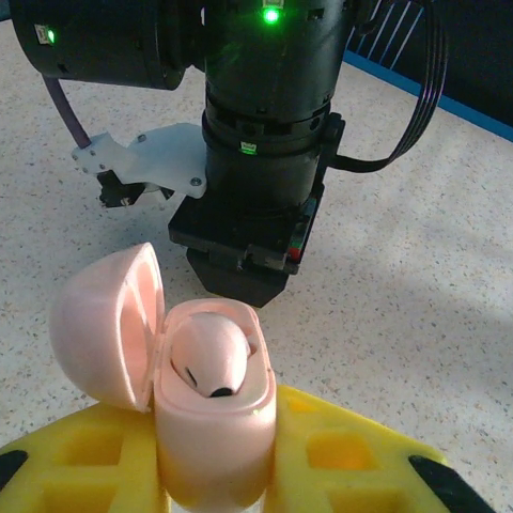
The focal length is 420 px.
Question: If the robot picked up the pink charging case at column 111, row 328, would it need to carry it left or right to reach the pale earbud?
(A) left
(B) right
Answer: (B)

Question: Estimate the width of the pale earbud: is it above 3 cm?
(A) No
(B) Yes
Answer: (A)

